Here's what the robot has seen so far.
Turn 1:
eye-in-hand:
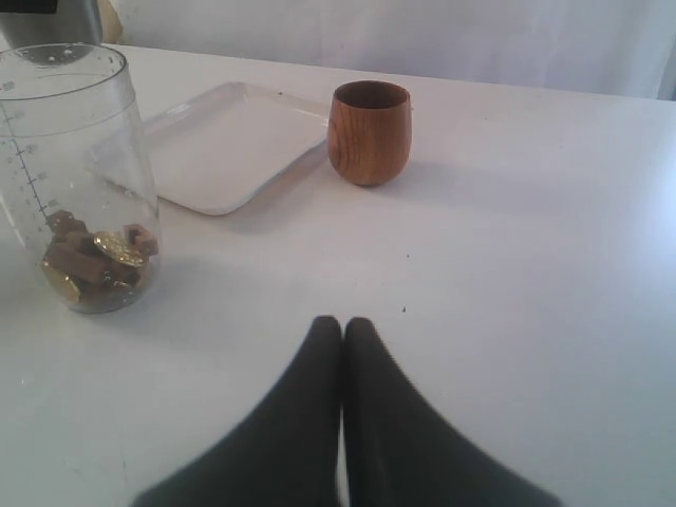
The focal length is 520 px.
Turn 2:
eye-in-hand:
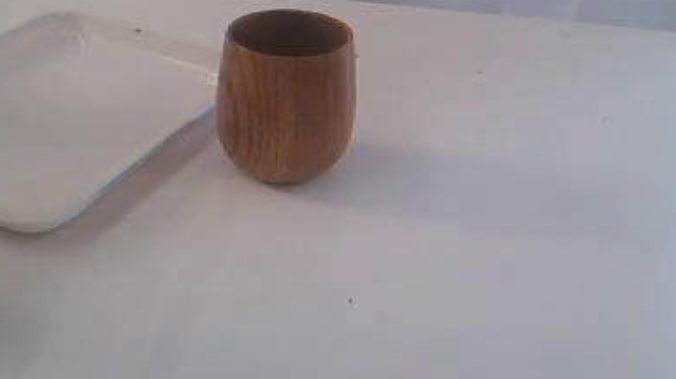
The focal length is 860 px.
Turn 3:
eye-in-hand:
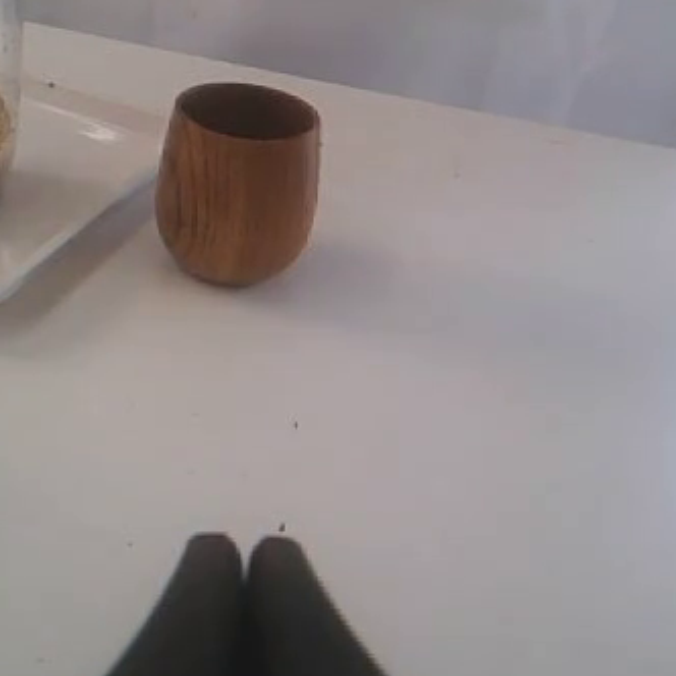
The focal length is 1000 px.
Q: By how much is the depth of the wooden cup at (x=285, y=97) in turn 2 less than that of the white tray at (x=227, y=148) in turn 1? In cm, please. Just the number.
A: 8.9
